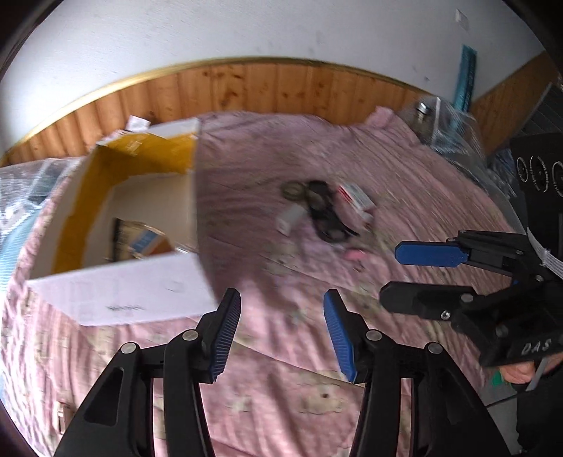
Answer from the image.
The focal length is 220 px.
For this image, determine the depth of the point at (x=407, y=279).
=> 28.6 cm.
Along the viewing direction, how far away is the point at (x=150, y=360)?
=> Close to 6.2 cm.
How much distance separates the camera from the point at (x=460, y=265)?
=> 30.6 cm from the camera.
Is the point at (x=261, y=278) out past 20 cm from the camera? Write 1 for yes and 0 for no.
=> 1
